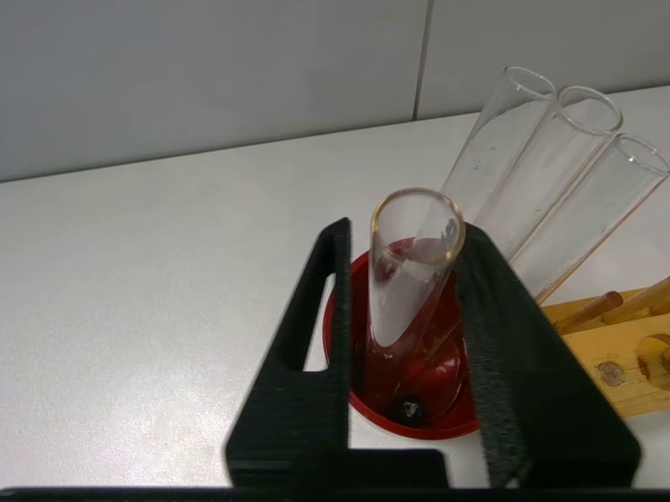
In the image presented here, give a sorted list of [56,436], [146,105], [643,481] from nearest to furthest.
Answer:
[643,481] → [56,436] → [146,105]

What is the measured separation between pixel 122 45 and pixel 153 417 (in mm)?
209

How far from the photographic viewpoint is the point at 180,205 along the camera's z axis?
32.3 cm

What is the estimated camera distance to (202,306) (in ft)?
0.954

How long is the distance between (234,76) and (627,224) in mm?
274

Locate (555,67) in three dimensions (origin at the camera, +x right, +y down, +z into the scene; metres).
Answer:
(0.156, -0.130, 0.306)

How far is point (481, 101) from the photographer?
330 mm

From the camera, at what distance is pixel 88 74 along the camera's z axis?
0.265 metres

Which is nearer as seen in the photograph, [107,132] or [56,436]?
[56,436]

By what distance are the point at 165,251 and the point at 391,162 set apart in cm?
16.8

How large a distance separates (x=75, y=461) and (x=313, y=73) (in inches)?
10.48

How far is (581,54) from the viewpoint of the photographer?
29.7 cm

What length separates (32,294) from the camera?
1.002 feet

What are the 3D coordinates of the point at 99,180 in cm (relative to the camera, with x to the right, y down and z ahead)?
(-17.1, -5.2, 33.7)

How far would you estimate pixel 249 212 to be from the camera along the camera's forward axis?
31.7 centimetres

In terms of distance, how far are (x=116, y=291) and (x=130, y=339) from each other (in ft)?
0.118

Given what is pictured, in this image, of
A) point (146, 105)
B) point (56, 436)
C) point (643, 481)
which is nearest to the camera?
point (643, 481)

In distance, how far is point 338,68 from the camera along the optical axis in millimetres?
283

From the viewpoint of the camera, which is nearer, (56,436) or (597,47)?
(56,436)

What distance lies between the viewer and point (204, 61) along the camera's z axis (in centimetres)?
26.6

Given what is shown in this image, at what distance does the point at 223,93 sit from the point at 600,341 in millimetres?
253

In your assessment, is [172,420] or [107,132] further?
[107,132]

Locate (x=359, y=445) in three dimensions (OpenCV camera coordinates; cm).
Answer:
(1.4, 10.7, 24.8)
